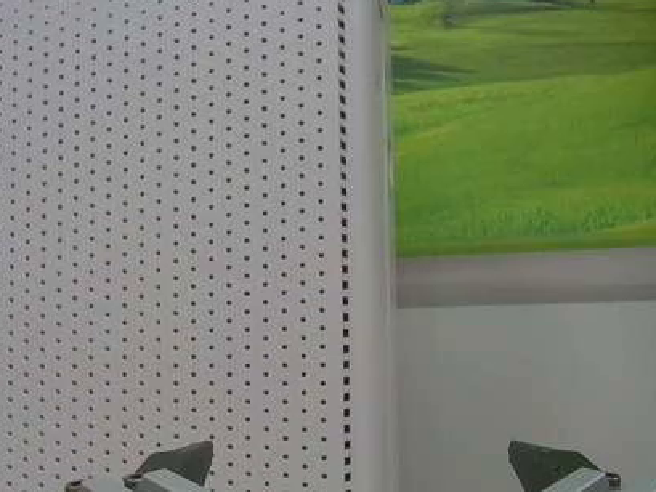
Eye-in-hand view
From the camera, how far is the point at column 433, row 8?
roughly 1129 mm
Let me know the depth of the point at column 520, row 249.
roughly 1043 mm
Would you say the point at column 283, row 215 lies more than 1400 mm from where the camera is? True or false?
false
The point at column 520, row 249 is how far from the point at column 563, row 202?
roughly 102 mm
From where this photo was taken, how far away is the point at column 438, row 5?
roughly 1128 mm
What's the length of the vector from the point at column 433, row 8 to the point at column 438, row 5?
roughly 10 mm
